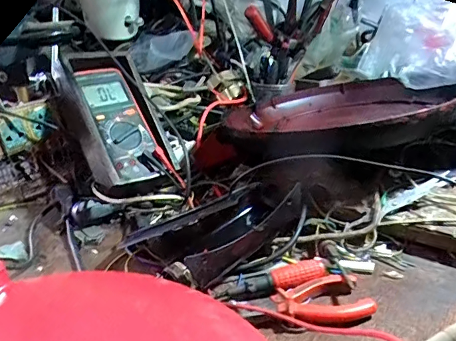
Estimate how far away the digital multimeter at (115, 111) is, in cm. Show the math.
Edge pixels: (74, 52), (141, 181)
True size ≈ 20.4 cm
Size in pixels = √((141 − 74)² + (181 − 52)²) = 145 px
Focal length ≈ 440 px
Distance = focal length × true size ÷ size in pixels = 440 × 20.4 ÷ 145 = 61.9 cm
